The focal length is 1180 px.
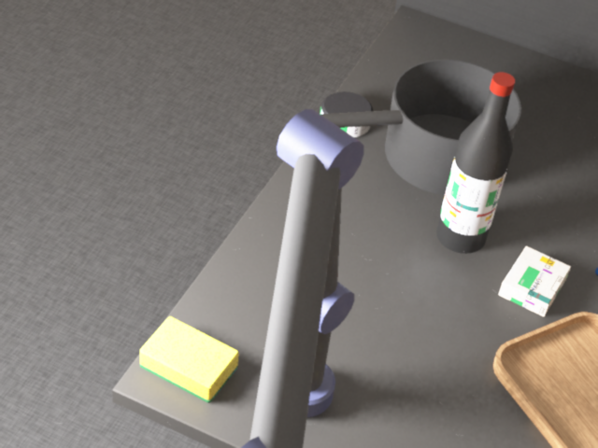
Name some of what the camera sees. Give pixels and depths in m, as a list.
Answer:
- pot [436, 110]: 1.965 m
- sponge [189, 359]: 1.526 m

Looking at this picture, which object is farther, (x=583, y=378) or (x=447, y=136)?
(x=447, y=136)

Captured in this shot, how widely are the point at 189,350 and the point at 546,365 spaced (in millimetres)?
490

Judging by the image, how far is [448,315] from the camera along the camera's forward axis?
1667 millimetres

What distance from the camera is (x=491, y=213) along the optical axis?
171.1 centimetres

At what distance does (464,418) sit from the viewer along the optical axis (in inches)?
60.76

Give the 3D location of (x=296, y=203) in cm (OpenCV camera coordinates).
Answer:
(-0.2, -2.0, 115.0)

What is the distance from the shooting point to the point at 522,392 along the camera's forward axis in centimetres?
155.9

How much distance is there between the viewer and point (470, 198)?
167.5 centimetres

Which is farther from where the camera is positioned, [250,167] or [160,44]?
[160,44]

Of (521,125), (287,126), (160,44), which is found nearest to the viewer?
(287,126)

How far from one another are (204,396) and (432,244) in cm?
44.8

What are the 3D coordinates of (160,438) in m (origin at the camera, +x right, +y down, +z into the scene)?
(-0.278, 0.429, 2.353)

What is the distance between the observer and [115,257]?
105.60 inches

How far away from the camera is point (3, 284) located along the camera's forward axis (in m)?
2.596

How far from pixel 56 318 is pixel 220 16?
1.185 metres

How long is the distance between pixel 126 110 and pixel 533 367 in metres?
1.695

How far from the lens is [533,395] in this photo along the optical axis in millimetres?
1577
